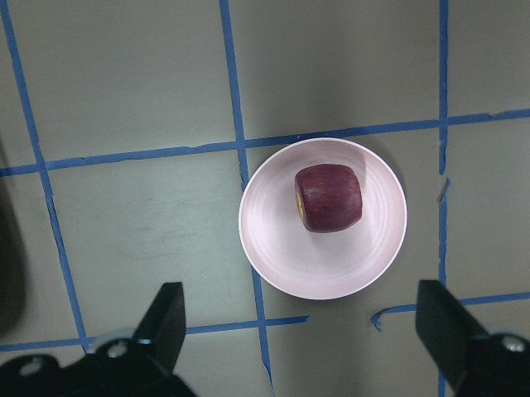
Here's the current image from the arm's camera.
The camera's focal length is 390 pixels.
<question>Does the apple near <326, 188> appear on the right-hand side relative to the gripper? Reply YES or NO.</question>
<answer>YES</answer>
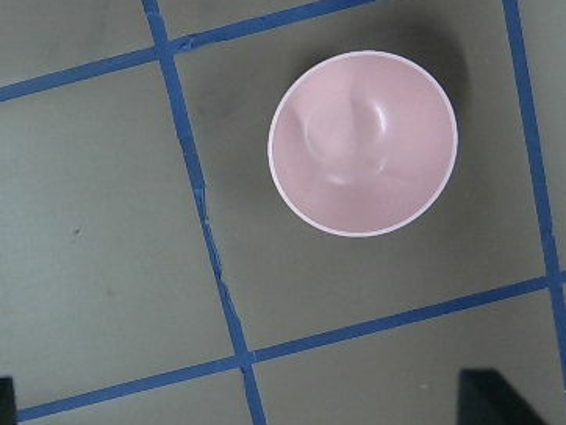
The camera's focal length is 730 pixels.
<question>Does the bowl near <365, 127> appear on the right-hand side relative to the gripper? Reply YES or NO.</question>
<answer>YES</answer>
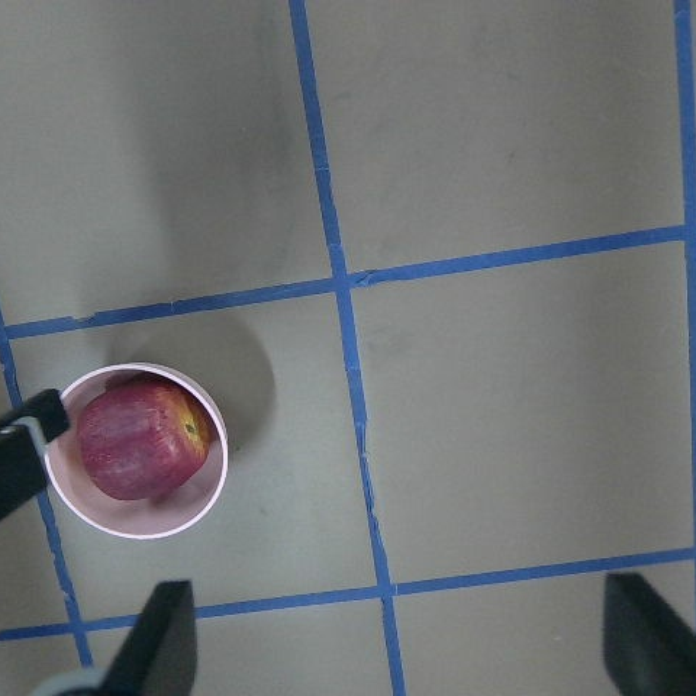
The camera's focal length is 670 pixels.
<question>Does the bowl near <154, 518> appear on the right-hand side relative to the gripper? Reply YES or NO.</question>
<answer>NO</answer>
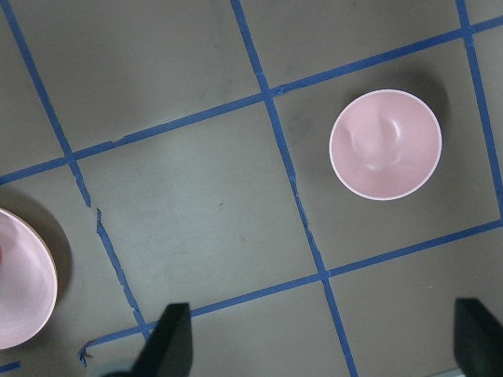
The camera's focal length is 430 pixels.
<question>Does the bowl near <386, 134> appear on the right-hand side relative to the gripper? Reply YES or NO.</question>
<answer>YES</answer>
